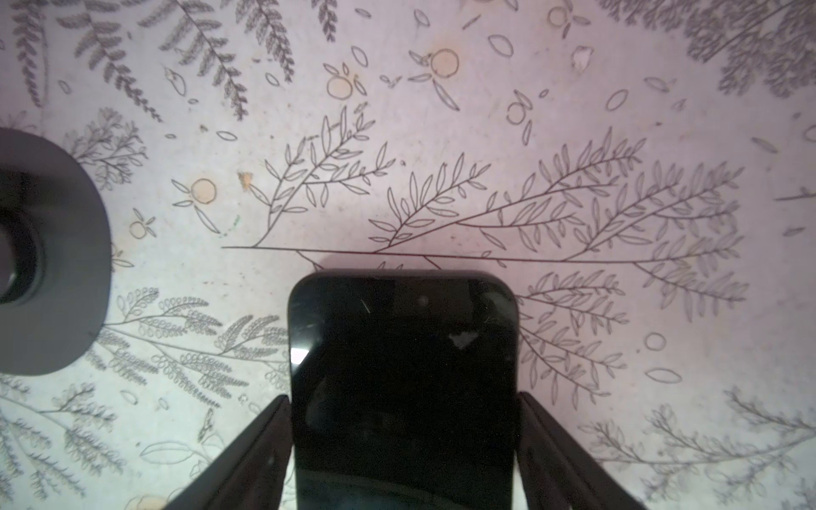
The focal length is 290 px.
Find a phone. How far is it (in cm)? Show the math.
Location: (403, 347)
Edges: (292, 390), (516, 390)
Span in pixels = 516 - 292 = 224 px
Real span ≈ 6.9 cm
Distance from the camera = focal length · real span / span in pixels = 290 · 6.9 / 224 = 8.9 cm
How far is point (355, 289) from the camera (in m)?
0.086
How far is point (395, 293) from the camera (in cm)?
8.5
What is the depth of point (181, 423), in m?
0.105
